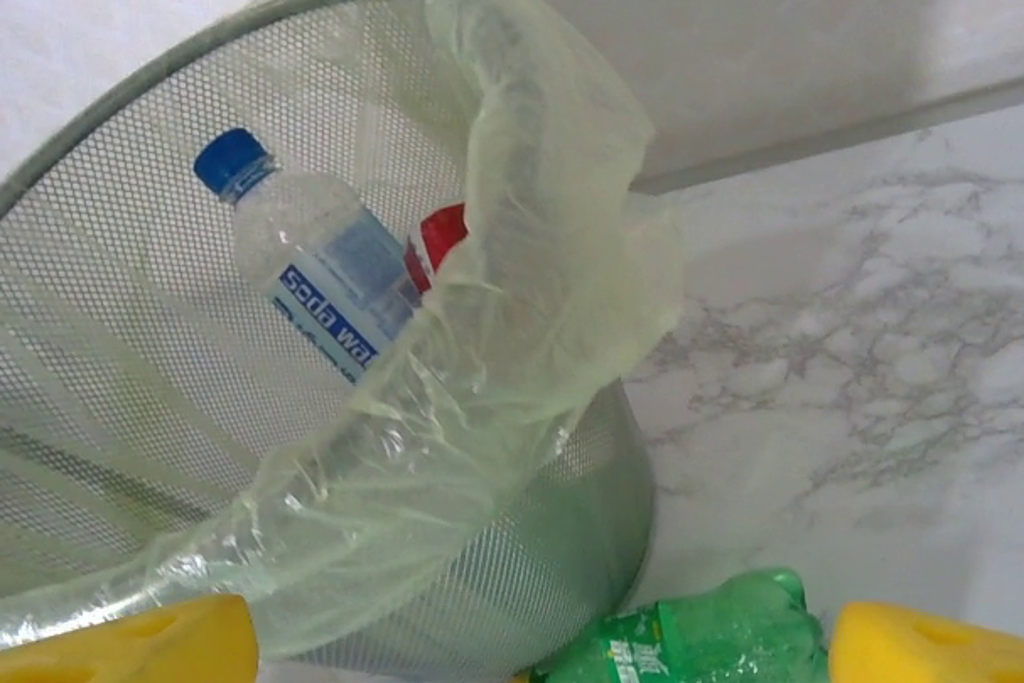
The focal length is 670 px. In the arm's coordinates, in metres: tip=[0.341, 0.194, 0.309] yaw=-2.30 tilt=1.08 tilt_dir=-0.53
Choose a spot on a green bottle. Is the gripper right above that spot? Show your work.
Green bottle: at (692, 660)
Where the gripper would land: below the image
Error right in the image ≈ -0.017 m
Error up in the image ≈ 0.046 m
Image right, in the arm's axes = (cos(yaw), sin(yaw)) = (cos(-2.30), sin(-2.30)) = (-0.666, -0.746)
Image up, in the arm's axes = (-sin(yaw), cos(yaw)) = (0.746, -0.666)
Move = error right × image right + error up × image up = -0.017 × (-0.666, -0.746) + 0.046 × (0.746, -0.666) = (0.046, -0.018) m
Target = tip + move = (0.341, 0.194) + (0.046, -0.018) = (0.387, 0.176) m
Length of the move = √(0.046² + (-0.018)²) = 0.049 m
Lined up (within 0.02 m)? 0.049 ≥ 0.02, so no
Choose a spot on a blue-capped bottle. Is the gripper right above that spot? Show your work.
Blue-capped bottle: at (312, 272)
Where the gripper would land: below the image
Error right in the image ≈ -0.142 m
Error up in the image ≈ 0.189 m
Image right, in the arm's axes = (cos(yaw), sin(yaw)) = (cos(-2.30), sin(-2.30)) = (-0.666, -0.746)
Image up, in the arm's axes = (-sin(yaw), cos(yaw)) = (0.746, -0.666)
Move = error right × image right + error up × image up = -0.142 × (-0.666, -0.746) + 0.189 × (0.746, -0.666) = (0.236, -0.020) m
Target = tip + move = (0.341, 0.194) + (0.236, -0.020) = (0.577, 0.174) m
Length of the move = √(0.236² + (-0.020)²) = 0.237 m
Lined up (within 0.02 m)? 0.237 ≥ 0.02, so no
